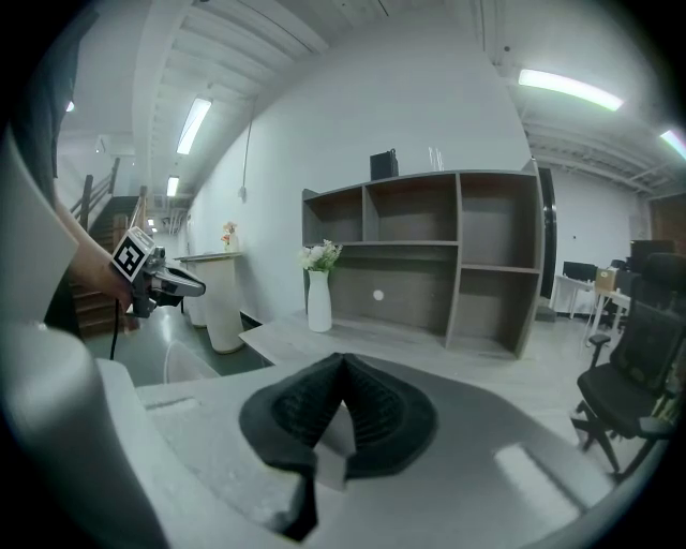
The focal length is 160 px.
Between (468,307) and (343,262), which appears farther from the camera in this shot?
(343,262)

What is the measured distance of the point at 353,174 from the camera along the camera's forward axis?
0.730m

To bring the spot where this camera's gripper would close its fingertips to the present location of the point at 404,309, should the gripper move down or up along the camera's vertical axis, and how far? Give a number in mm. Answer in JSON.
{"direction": "down", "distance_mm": 100}

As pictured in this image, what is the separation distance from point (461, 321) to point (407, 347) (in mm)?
257

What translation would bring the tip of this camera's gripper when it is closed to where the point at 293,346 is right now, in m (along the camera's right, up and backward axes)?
(-0.166, -0.196, -0.404)

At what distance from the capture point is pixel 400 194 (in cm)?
59.3

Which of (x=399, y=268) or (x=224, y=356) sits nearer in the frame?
(x=399, y=268)

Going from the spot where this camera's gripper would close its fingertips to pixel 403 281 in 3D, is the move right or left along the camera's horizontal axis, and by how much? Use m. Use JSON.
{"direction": "right", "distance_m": 0.256}

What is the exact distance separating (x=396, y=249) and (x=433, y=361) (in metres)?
0.431

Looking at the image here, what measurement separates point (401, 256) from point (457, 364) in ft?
1.411

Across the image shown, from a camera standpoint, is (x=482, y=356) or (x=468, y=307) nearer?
(x=482, y=356)

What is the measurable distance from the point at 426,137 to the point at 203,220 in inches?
135.60

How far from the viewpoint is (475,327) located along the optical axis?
508mm

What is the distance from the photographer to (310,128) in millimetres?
833

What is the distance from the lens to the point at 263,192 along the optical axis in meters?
1.168

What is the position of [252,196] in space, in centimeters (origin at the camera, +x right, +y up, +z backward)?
(-82.9, 69.8, -126.9)

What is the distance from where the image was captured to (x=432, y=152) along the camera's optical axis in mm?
521

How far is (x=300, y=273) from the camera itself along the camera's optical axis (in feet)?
3.363

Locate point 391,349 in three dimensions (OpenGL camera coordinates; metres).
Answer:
(0.158, -0.249, -0.494)

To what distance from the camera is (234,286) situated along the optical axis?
1140 millimetres

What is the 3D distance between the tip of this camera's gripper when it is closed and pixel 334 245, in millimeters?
520

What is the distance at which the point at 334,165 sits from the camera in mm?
777

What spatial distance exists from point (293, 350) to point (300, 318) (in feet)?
0.826

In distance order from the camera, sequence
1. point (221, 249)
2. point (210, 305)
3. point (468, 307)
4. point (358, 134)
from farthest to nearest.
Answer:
point (221, 249) > point (210, 305) > point (358, 134) > point (468, 307)

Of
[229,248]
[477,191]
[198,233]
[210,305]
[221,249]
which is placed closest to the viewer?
[477,191]

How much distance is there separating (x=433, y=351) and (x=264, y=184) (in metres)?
1.531

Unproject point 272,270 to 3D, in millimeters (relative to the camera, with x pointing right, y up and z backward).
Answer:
(-553, 23, -1195)
